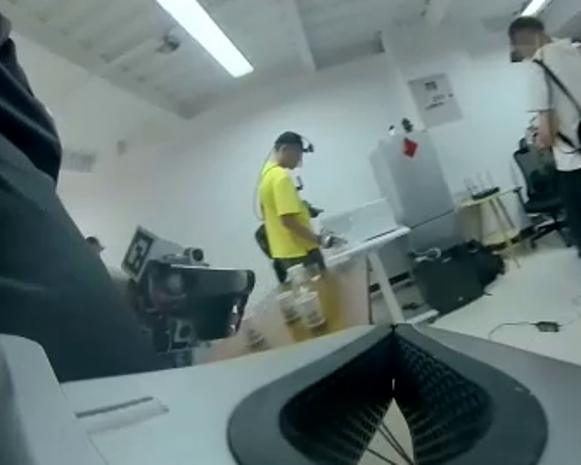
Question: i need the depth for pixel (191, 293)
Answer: 0.32 m.

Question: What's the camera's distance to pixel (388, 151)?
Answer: 2.08 m.

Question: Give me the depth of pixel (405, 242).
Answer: 2.13 m.

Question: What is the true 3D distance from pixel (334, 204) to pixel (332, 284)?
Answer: 1.79 m.

